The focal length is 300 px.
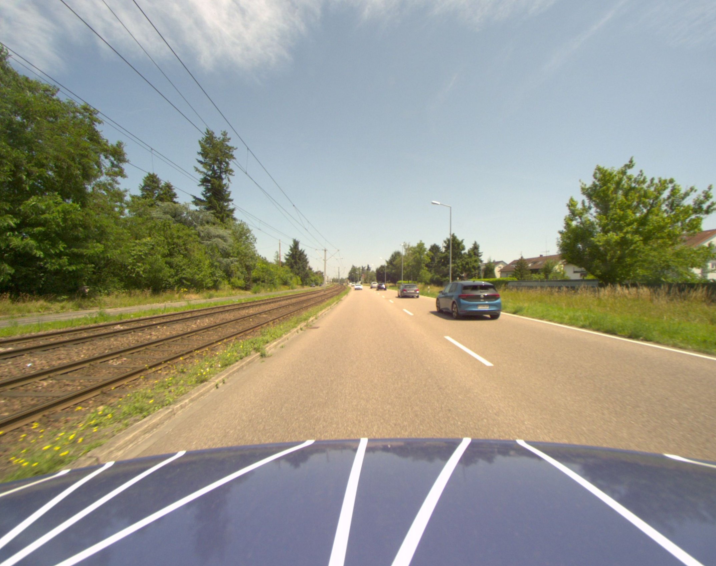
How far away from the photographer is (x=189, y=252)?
3000 centimetres

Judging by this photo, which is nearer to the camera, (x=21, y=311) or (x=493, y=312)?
(x=493, y=312)

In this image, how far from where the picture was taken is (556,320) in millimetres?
11093

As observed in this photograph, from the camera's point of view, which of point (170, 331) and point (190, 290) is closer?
point (170, 331)

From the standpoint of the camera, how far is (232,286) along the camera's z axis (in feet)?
127

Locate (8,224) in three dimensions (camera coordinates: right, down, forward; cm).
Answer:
(-1527, -251, 1364)

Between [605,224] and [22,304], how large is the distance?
36475 mm

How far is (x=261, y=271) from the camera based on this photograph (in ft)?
178

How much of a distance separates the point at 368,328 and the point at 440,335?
2.79m

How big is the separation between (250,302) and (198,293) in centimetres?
1221

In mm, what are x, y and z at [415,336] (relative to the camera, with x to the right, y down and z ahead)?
(1733, 1641, 9123)

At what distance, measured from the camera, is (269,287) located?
5220 centimetres

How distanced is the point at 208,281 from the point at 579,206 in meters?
35.5

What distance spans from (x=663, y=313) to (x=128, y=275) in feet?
104

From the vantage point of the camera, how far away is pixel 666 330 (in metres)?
8.62

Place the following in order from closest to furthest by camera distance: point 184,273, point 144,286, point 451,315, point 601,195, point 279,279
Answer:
point 451,315 → point 601,195 → point 144,286 → point 184,273 → point 279,279

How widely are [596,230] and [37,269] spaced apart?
118 ft

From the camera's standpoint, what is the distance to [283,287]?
63047mm

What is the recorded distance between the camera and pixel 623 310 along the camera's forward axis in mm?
12434

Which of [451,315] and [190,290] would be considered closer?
[451,315]

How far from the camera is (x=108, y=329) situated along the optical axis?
34.7ft

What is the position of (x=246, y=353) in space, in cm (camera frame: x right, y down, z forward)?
(-244, 155, 669)

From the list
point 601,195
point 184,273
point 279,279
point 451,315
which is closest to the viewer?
point 451,315
